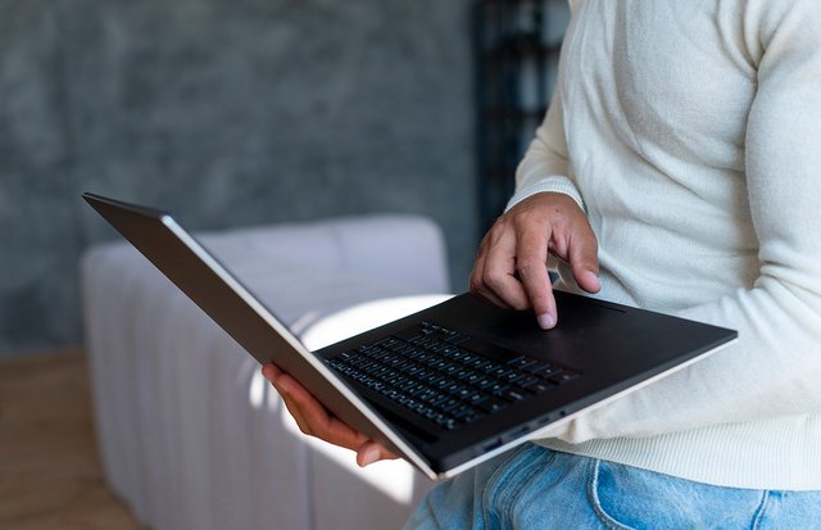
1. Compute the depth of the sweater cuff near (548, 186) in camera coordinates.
Looks like 117.8 cm.
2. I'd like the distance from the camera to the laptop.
That's 106.1 cm.
